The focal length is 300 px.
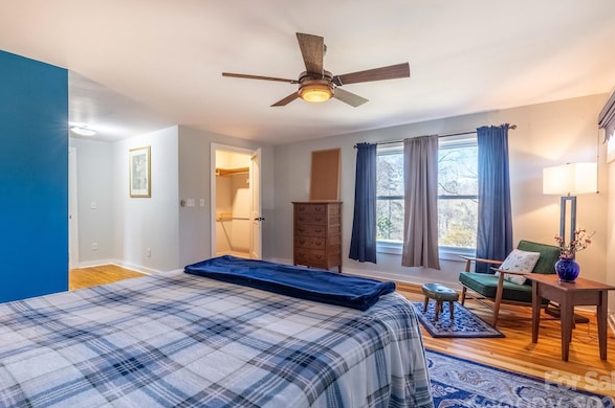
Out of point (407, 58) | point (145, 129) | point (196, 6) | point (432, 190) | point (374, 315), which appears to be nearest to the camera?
point (374, 315)

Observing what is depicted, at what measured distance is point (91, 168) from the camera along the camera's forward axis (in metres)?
5.65

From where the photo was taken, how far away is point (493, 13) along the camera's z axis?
6.19 ft

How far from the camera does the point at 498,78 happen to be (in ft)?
9.21

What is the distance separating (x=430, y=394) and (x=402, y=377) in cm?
29

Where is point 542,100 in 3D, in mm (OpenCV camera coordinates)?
(2707, -1186, 3370)

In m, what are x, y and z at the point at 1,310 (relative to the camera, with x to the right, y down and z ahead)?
(-1.47, 0.51, 1.48)

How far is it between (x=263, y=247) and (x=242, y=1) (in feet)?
15.1

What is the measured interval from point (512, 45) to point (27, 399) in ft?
10.5

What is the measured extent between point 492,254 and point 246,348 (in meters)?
3.55

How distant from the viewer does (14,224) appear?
2.44m

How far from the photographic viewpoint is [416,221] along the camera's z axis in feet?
13.7

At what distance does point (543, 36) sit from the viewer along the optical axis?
211 cm

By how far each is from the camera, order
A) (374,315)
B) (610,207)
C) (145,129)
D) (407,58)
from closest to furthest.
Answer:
(374,315), (407,58), (610,207), (145,129)

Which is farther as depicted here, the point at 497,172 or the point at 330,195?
the point at 330,195

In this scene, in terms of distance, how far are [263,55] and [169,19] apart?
0.70m

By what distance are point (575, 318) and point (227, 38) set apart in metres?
4.09

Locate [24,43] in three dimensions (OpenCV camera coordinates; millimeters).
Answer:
(-2100, -1194, 2322)

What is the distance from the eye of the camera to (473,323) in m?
2.88

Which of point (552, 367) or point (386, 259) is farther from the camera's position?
point (386, 259)

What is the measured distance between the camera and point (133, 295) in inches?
66.9

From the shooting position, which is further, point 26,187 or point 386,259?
point 386,259

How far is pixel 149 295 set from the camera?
169 cm
